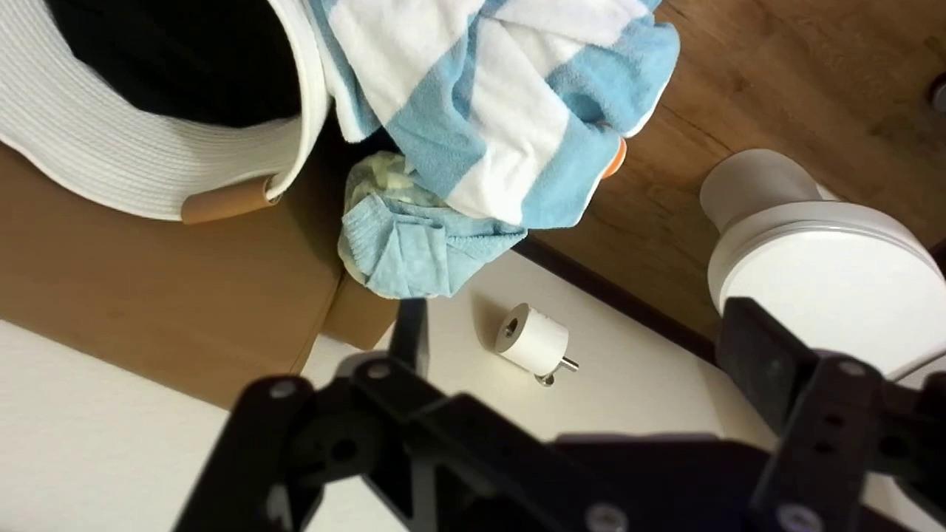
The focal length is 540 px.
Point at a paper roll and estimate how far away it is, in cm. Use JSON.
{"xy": [532, 339], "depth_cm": 107.2}
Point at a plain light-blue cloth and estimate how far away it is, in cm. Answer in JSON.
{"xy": [413, 251], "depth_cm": 69.2}
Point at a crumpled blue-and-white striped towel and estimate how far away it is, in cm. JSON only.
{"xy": [511, 110], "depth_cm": 54.2}
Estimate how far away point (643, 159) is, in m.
1.40
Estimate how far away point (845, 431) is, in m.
0.09
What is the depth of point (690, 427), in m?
1.36
